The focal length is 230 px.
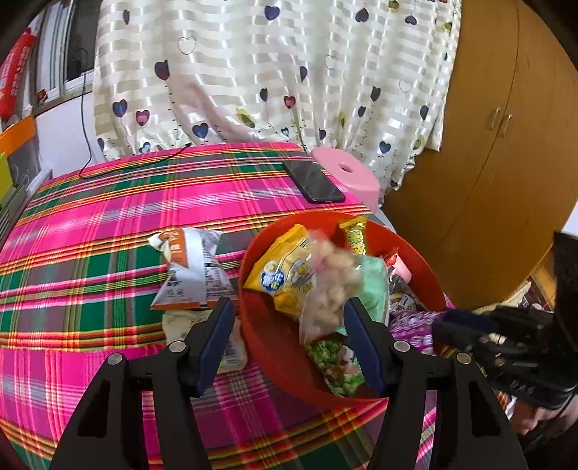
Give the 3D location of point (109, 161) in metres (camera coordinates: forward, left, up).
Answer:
(0.419, 0.454, 0.192)

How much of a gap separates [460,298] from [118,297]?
111.2cm

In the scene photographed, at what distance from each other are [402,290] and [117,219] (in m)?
0.399

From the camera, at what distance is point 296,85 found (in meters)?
0.604

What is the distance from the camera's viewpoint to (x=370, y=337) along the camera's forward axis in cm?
8.0

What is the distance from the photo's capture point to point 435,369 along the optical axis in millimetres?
58

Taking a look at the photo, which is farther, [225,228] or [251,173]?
[251,173]

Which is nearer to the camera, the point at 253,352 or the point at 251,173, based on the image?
the point at 253,352

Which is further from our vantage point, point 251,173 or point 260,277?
point 251,173

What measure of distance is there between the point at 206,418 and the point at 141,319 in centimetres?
11.7

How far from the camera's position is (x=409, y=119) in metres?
0.701

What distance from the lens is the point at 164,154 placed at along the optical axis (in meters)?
0.467

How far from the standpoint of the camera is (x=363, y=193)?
24.11 inches

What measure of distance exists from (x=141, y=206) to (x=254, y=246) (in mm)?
235

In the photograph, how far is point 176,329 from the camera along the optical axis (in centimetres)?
16.8

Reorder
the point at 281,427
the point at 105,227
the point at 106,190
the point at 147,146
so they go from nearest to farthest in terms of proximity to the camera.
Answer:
1. the point at 281,427
2. the point at 105,227
3. the point at 106,190
4. the point at 147,146

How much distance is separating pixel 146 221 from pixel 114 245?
0.206 ft

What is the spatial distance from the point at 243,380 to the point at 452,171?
3.215 ft

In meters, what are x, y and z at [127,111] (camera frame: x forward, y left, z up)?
(0.396, 0.404, 0.317)

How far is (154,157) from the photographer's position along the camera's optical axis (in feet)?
1.480

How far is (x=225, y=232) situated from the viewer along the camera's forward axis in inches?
11.77

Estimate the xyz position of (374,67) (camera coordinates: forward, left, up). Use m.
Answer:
(0.567, -0.289, 0.569)

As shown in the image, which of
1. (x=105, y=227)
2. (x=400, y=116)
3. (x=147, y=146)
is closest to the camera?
(x=105, y=227)
